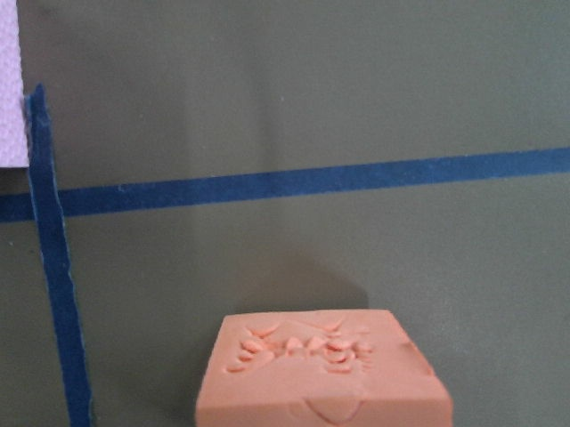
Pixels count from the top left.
Looking at this photo, what's the depth of the spot at pixel column 160, row 156 in mm? Tell me briefly.
=> Its depth is about 148 millimetres.
Looking at this photo, what's the depth of the spot at pixel column 478, row 268 in mm? Tell me briefly.
=> Its depth is about 166 millimetres.
Looking at this photo, what's the depth of the spot at pixel column 379, row 287 in mm? Tell me briefly.
=> Its depth is about 163 millimetres.
Looking at this photo, what's the depth of the spot at pixel column 299, row 150 in mm? Tell me briefly.
=> Its depth is about 153 millimetres.
Looking at this photo, what's the depth of the spot at pixel column 281, row 30 in mm? Tell me briefly.
=> Its depth is about 147 millimetres.
Looking at this photo, what's the depth of the spot at pixel column 387, row 270 in mm? Tell me briefly.
=> Its depth is about 162 millimetres.
Calculate the distance from the spot at pixel column 379, row 287 to the spot at pixel column 387, row 270. Report lengths in mm. Tell me briefly.
=> They're about 7 millimetres apart.
Tell me the distance from the viewpoint to the spot at pixel column 333, row 173. Report lengths in mm. Tell me briefly.
=> I'd say 155 millimetres.
